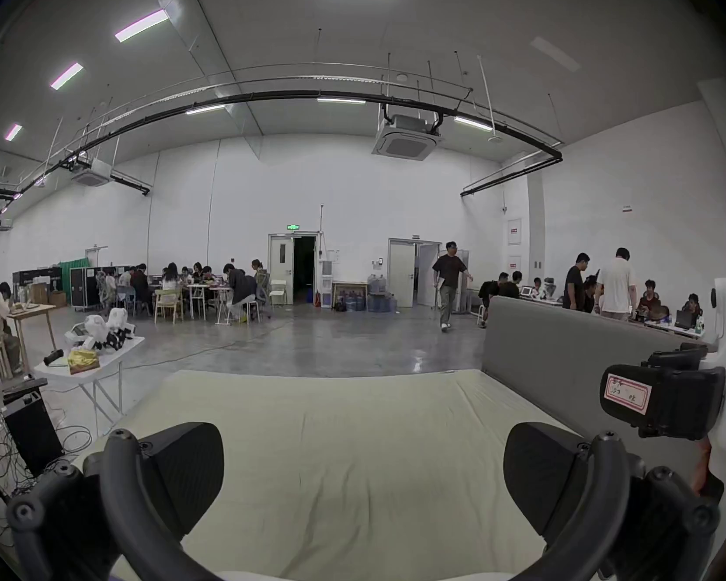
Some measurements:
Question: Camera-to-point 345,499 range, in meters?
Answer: 0.53 m

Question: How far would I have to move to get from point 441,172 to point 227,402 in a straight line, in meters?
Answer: 8.11 m

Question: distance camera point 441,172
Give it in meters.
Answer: 7.13 m

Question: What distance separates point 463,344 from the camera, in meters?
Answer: 3.82 m

